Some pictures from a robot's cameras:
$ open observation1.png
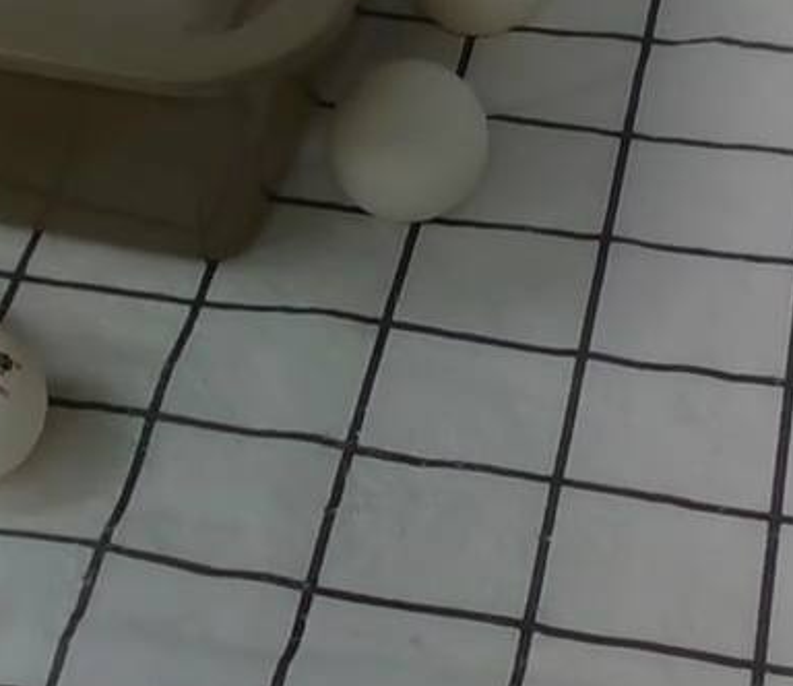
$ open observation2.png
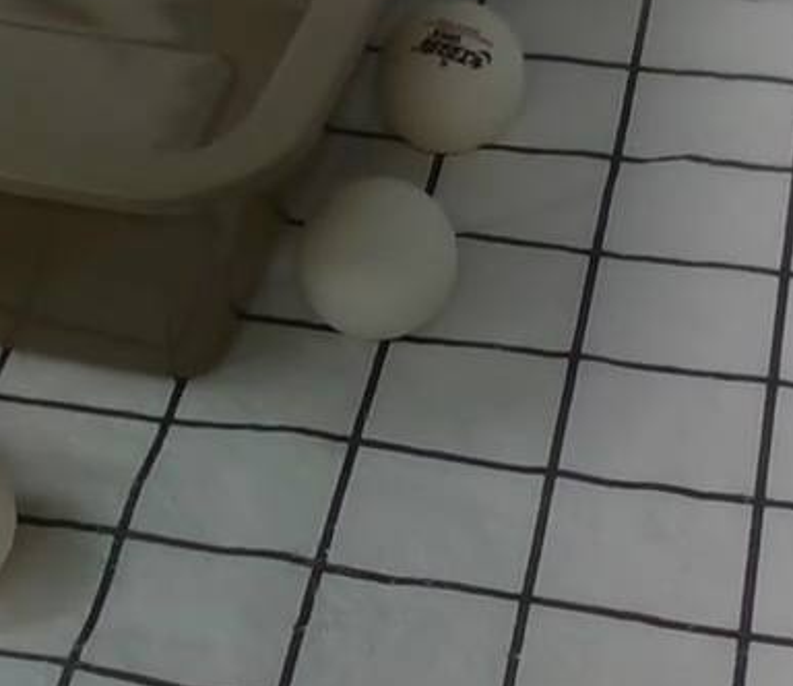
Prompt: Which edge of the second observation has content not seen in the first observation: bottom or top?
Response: Top.

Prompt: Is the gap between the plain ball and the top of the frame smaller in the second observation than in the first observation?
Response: No.

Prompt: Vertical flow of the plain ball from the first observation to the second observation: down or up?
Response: Down.

